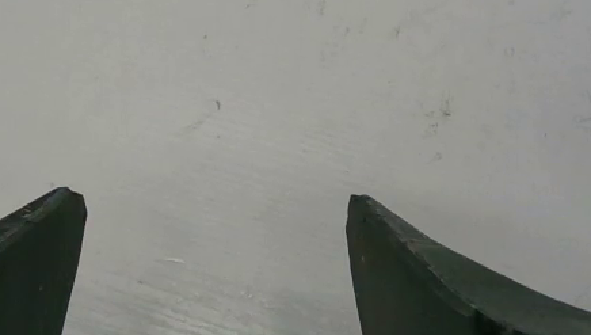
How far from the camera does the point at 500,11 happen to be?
28.4cm

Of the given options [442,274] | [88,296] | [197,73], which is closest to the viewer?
[442,274]

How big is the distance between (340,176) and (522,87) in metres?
0.094

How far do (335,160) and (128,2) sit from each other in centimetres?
12.2

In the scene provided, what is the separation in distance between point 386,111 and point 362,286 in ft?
0.438

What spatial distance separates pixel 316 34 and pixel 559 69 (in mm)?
109

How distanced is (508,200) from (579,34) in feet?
0.321

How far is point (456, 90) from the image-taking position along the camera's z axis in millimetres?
261

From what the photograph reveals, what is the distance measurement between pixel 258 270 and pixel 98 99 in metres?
0.098

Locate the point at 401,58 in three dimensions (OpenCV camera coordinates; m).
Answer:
(0.047, -0.048, 0.266)

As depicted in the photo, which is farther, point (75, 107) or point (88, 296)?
point (75, 107)

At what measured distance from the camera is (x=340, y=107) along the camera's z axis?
25.1 cm

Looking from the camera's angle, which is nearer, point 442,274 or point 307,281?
point 442,274

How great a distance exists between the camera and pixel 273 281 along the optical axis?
21.5cm

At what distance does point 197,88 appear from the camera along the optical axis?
24.7 centimetres

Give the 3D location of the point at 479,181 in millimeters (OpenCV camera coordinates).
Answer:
(72, 5, 243)

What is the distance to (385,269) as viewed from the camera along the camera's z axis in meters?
0.111

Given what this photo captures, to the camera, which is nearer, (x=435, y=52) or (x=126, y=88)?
(x=126, y=88)

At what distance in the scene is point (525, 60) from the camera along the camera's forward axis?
273 millimetres

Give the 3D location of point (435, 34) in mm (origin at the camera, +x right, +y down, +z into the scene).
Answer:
(63, -61, 274)

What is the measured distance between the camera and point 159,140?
9.21 inches

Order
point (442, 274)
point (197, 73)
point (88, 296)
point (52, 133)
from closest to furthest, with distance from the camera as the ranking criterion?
point (442, 274) < point (88, 296) < point (52, 133) < point (197, 73)

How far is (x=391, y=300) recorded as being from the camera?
4.26 inches
